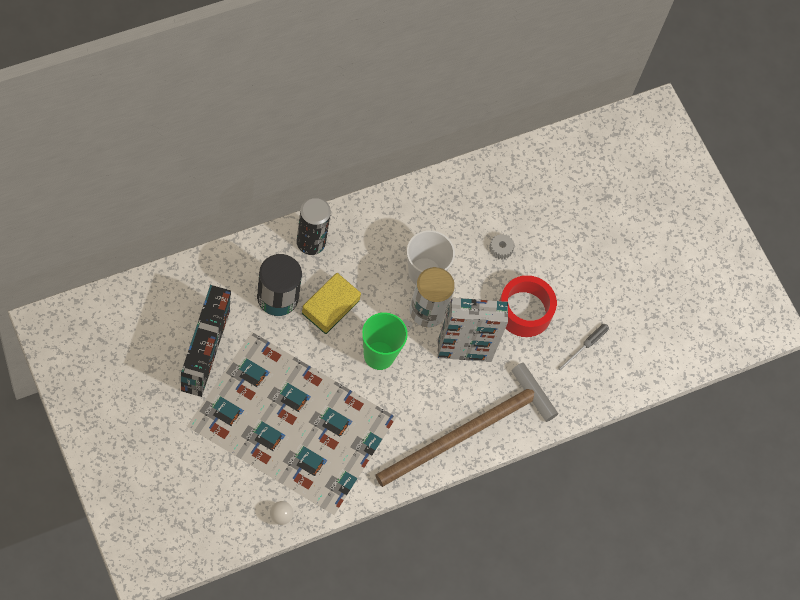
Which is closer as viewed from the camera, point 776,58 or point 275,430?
point 275,430

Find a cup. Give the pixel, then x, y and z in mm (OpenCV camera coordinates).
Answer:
(383, 339), at (-29, 70, 3235)

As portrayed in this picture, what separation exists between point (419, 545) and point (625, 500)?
0.453m

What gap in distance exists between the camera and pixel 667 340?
3.310 meters

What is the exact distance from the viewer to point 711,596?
149.88 inches

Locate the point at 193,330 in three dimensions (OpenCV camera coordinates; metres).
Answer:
(-0.363, 0.054, 3.220)

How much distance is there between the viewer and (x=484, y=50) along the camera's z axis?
327.8 cm

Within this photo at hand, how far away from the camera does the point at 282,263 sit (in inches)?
124.76

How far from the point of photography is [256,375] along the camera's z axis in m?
3.198

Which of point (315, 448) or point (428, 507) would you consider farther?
point (428, 507)

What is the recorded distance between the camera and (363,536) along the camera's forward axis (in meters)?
3.779

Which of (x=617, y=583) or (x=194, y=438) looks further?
(x=617, y=583)

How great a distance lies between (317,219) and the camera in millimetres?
3183

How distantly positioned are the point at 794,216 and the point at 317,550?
1.355 metres

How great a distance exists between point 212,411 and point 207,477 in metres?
0.119

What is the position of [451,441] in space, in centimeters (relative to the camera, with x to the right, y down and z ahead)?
(8.9, 24.4, 316.2)

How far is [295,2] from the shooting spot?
9.357 feet

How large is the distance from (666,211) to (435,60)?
0.538m
